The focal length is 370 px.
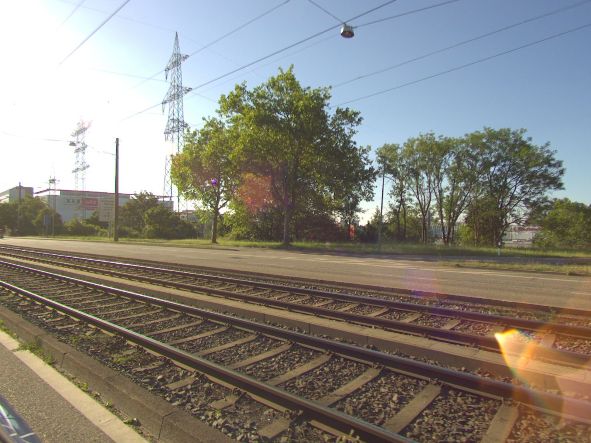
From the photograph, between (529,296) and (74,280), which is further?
(74,280)

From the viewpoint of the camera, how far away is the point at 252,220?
171 ft

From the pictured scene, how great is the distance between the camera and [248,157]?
27.0m

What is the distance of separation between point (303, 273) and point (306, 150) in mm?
17400

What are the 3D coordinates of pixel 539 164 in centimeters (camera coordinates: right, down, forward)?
(2634, -601, 4021)

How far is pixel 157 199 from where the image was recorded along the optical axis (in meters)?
67.7

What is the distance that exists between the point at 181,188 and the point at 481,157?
40.4 metres

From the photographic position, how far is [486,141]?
49164 millimetres

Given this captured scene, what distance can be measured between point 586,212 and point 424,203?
140 feet

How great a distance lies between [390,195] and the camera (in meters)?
48.7

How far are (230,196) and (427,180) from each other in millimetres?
25828

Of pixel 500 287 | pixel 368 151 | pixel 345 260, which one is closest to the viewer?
pixel 500 287

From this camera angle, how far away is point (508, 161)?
43.0 m

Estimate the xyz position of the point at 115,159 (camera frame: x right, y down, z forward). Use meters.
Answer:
(-21.05, -7.04, 42.74)

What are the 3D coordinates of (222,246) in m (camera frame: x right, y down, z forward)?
(-6.92, 2.33, 34.88)

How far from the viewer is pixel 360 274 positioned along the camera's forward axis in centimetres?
1260

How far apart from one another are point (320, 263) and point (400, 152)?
3801 centimetres

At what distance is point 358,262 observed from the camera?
1859 cm

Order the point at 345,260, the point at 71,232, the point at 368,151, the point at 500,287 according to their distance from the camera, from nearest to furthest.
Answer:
the point at 500,287
the point at 345,260
the point at 368,151
the point at 71,232

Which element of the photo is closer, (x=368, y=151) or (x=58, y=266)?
(x=58, y=266)

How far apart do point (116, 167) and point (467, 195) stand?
45241 mm

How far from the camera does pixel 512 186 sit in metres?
45.7

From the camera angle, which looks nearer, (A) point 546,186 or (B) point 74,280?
(B) point 74,280
